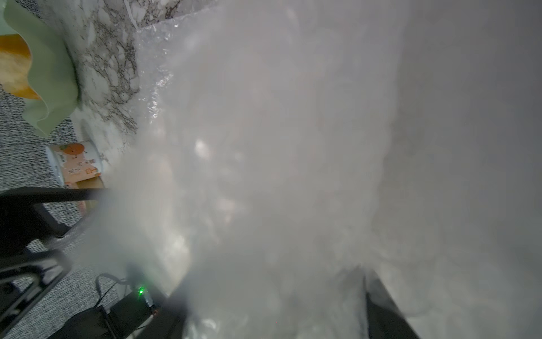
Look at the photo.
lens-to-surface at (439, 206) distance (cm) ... 9.7
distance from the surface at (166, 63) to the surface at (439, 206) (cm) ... 24.3
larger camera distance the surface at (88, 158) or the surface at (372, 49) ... surface at (88, 158)
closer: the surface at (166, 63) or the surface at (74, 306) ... surface at (166, 63)
